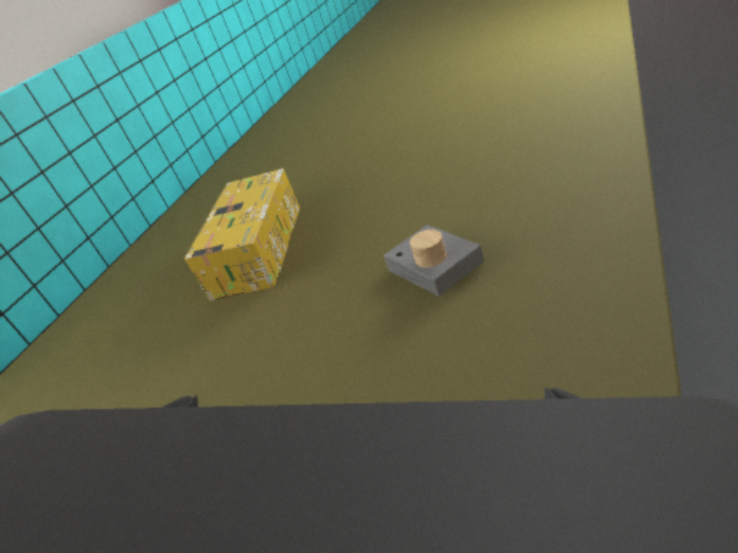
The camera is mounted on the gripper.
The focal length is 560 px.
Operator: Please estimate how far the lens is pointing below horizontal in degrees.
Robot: 34
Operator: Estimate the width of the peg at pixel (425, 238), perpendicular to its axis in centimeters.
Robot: 2.9
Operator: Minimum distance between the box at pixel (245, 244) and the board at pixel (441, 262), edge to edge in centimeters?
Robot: 12.1
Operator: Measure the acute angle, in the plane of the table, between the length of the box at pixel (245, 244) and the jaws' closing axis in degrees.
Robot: 86
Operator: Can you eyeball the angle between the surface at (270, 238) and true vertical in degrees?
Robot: 0
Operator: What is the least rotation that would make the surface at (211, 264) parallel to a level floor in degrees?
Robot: 90
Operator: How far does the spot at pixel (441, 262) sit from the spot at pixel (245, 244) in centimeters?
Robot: 19.2
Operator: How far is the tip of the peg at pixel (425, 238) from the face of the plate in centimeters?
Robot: 2.1
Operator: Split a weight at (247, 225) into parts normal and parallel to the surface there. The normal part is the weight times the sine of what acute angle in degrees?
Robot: 90
